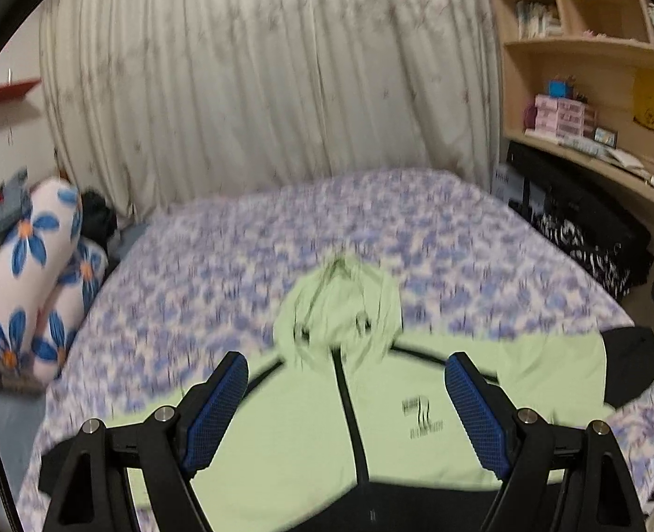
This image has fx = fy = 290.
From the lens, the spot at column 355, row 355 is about 483 mm away.
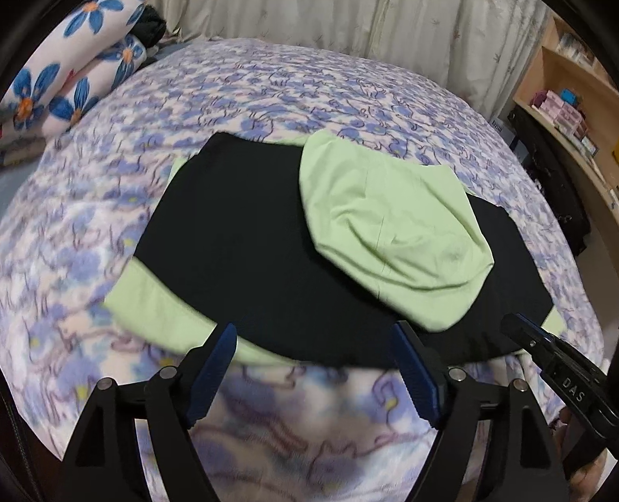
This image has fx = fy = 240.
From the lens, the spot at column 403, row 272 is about 207 mm away.
